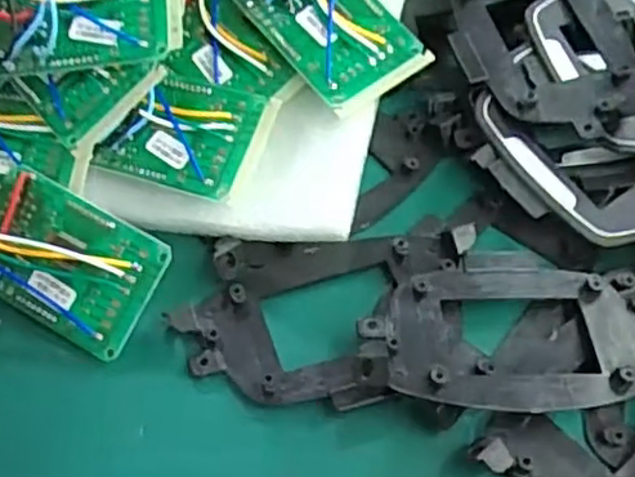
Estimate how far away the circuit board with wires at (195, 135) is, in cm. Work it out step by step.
Endpoints: (92, 164), (275, 107)
Physical size ≈ 7.9 cm
Apparent size = √((275 − 92)² + (164 − 107)²) = 192 px
Focal length ≈ 790 px
Depth = focal length × physical size ÷ apparent size = 790 × 7.9 ÷ 192 = 32.5 cm
